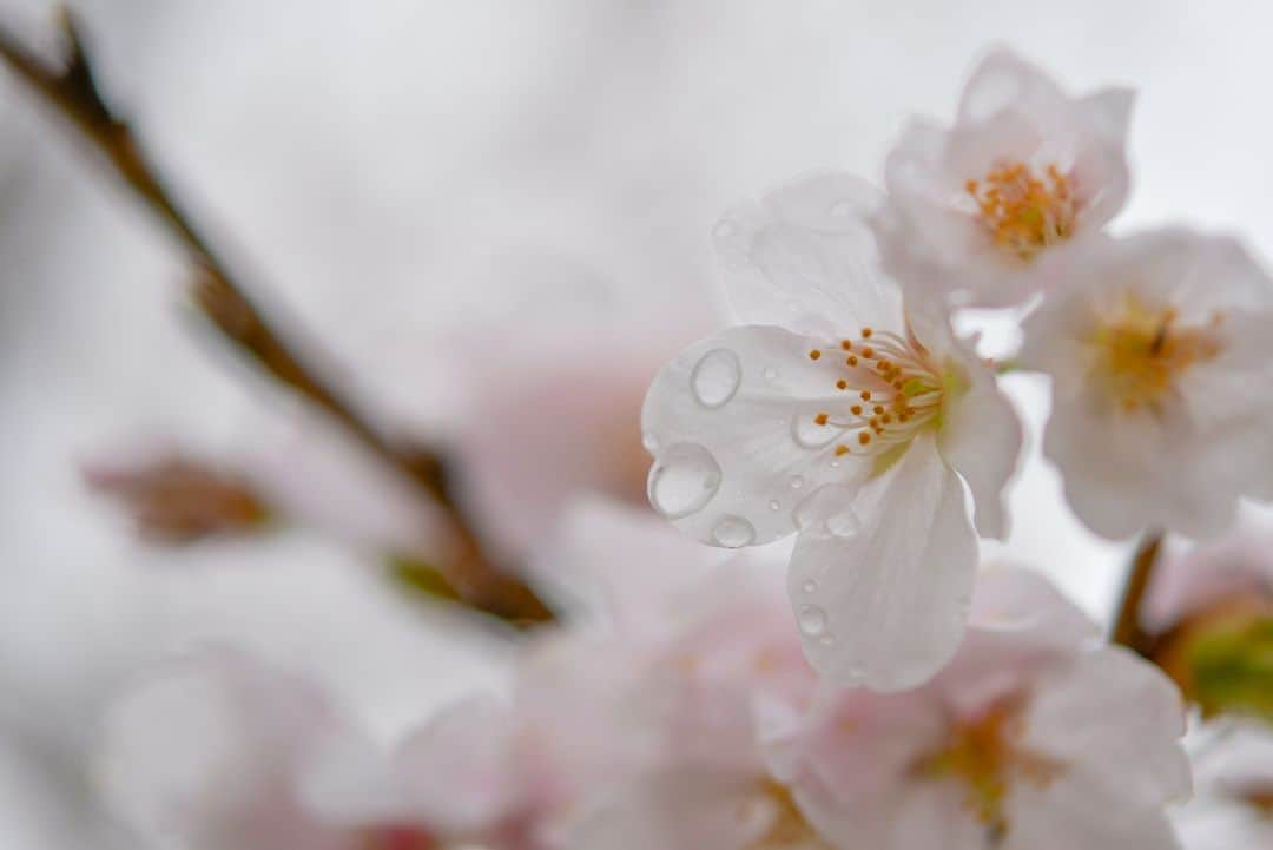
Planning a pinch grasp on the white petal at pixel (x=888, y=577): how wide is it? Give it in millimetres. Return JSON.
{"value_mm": 12}
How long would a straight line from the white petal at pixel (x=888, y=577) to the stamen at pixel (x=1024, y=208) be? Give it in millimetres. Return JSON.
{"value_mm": 26}
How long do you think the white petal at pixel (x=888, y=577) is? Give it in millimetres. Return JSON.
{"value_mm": 16}
